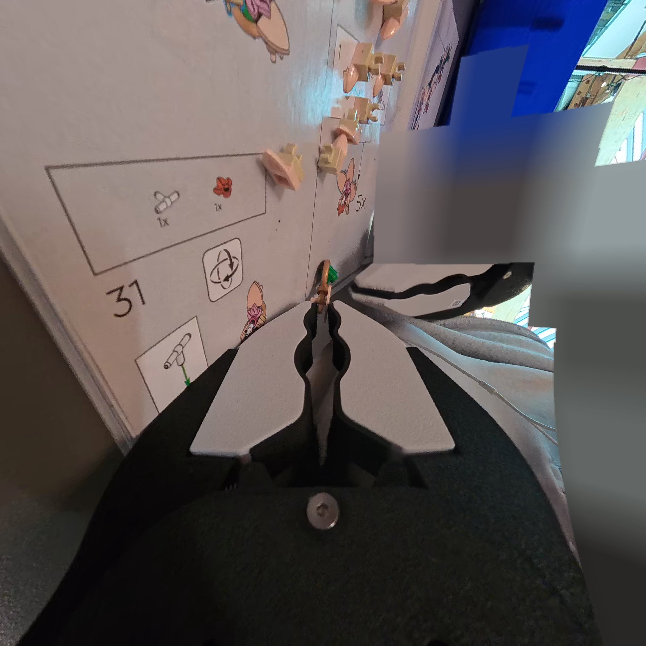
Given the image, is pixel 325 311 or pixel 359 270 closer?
pixel 325 311

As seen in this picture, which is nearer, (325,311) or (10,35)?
(10,35)

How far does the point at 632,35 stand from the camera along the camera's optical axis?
156.27 inches

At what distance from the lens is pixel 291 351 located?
94 mm

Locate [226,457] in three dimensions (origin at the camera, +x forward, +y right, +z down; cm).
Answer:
(6.3, -2.2, 3.1)

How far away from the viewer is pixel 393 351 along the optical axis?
93 mm

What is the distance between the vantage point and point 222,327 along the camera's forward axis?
90 mm

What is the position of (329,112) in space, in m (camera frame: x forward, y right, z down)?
(0.102, 0.003, -0.079)

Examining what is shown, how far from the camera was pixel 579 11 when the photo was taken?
24.8 cm

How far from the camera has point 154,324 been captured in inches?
2.58

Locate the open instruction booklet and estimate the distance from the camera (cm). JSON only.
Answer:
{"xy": [168, 105], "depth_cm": 5.1}

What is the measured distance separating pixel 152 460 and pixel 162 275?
0.043m

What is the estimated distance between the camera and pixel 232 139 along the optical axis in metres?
0.067

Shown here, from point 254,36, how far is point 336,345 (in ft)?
0.283

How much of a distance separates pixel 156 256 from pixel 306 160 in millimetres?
67

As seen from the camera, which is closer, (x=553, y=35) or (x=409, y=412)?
(x=409, y=412)

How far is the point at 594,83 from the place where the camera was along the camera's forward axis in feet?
14.128

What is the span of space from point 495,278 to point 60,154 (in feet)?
0.673
